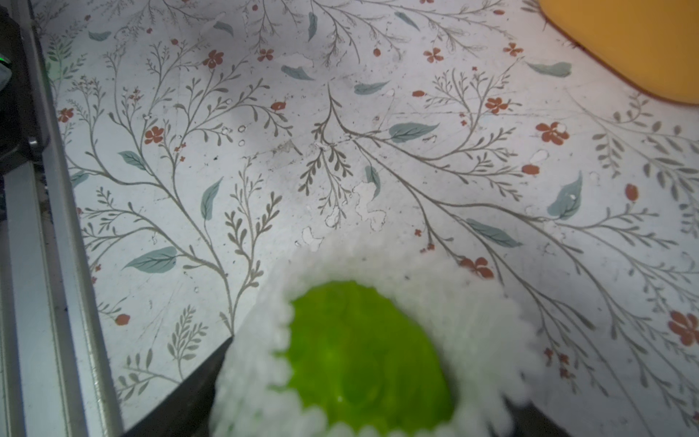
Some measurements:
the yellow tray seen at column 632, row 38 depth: 14 cm.
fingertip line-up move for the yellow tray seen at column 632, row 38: Right: 16 cm; up: 11 cm.
